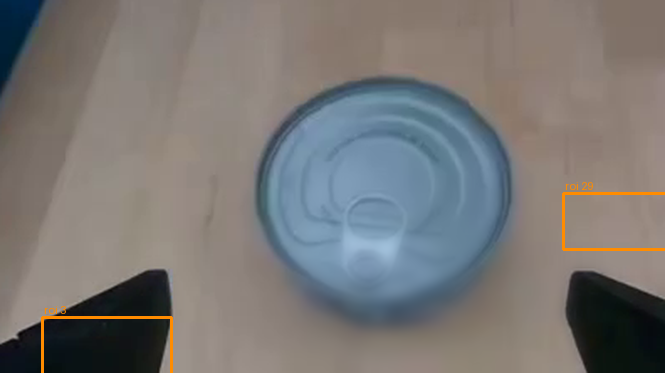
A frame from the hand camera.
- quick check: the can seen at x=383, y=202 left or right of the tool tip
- right
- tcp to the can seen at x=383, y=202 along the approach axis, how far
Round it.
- Roughly 3 inches ahead of the tips.
